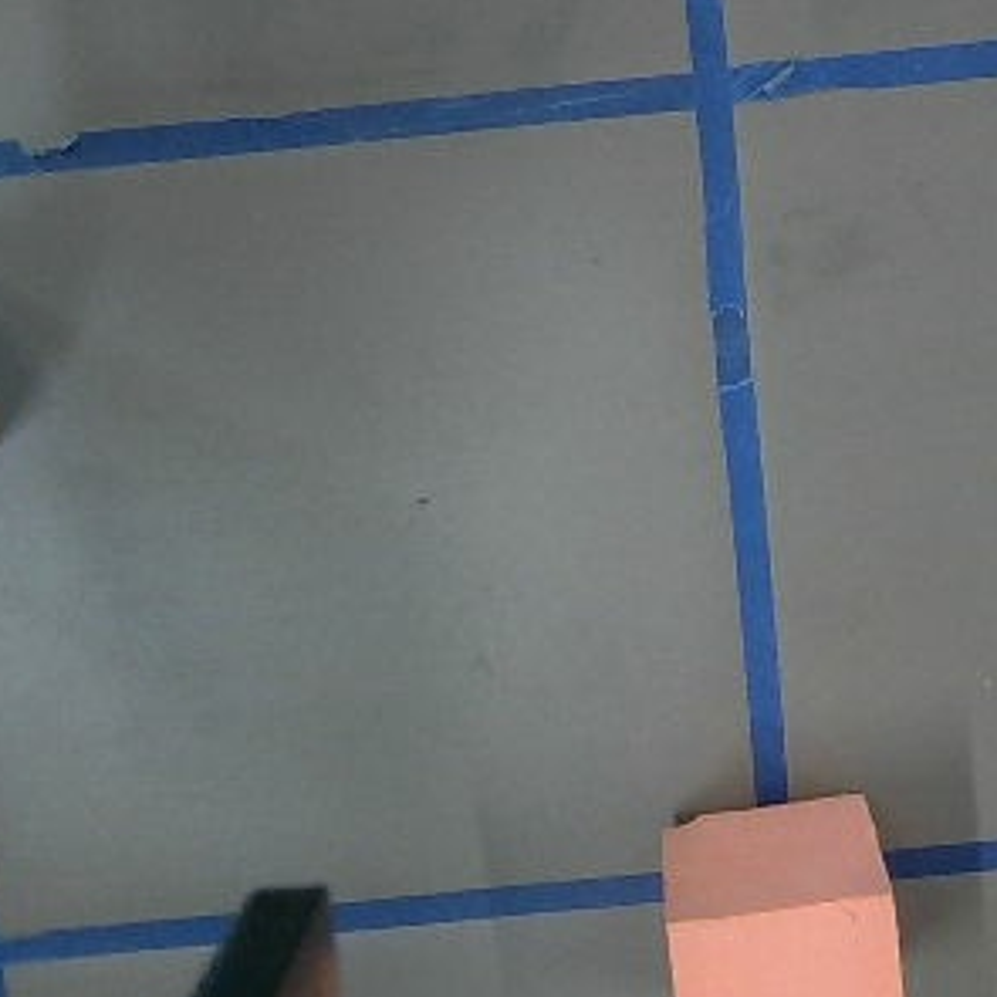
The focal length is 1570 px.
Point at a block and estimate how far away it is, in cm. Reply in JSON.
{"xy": [782, 914], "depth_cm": 42.2}
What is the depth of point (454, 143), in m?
0.434
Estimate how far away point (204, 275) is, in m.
0.441
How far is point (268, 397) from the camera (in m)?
0.448
